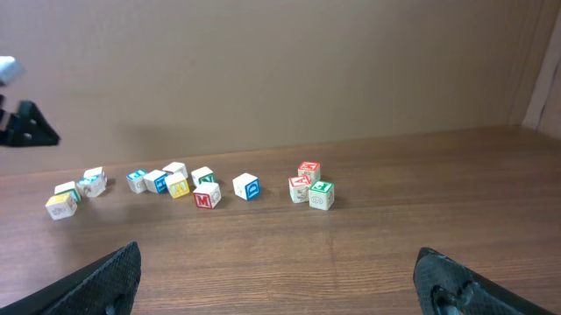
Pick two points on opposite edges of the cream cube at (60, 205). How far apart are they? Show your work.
True size ≈ 3.8 cm
Edges: (58, 195), (64, 217)
Apparent size = √((64 − 58)² + (217 − 195)²) = 23 px
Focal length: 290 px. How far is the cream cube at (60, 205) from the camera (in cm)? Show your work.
Distance = focal length × true size ÷ apparent size = 290 × 3.8 ÷ 23 = 47.9 cm
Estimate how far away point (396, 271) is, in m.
0.309
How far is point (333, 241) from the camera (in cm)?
36.0
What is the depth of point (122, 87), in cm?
57.9
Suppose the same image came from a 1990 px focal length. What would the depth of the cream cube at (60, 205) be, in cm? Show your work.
Distance = focal length × true size ÷ apparent size = 1990 × 3.8 ÷ 23 = 328.8 cm
